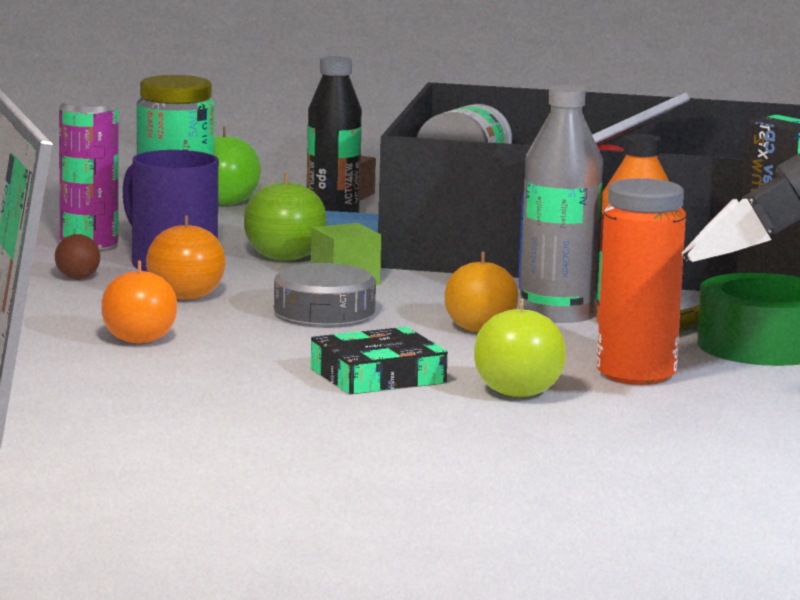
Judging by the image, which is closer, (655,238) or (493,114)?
(655,238)

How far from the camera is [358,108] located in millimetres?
2616

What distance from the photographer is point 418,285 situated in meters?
2.439

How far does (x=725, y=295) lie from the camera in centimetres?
225.2

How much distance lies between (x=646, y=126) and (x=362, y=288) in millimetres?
485

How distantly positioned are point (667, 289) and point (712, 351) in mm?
124

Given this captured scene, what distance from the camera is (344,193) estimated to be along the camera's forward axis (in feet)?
8.608

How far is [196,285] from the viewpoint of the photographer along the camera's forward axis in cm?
234.7

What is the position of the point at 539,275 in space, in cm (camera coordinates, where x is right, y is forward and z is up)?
(11.7, 233.0, 2.0)

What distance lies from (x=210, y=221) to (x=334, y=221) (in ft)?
0.493

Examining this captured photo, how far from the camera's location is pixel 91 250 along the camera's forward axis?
2409 mm

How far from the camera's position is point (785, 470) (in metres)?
1.983

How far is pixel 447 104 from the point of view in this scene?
2705mm

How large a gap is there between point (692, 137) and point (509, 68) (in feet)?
2.573

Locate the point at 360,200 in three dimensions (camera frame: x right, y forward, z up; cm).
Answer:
(-3.9, 273.8, 9.8)

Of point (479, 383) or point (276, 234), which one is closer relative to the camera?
point (479, 383)

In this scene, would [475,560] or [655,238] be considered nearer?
[475,560]

